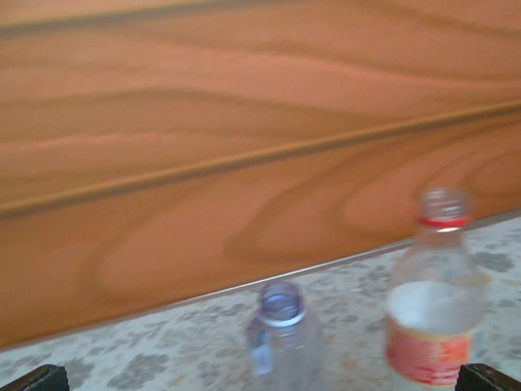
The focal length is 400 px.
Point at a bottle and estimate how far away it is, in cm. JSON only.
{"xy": [284, 331], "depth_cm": 27.4}
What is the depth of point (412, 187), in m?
0.686
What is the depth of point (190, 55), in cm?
50.3
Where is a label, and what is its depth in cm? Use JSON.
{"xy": [428, 359], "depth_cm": 26.0}
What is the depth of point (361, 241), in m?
0.699
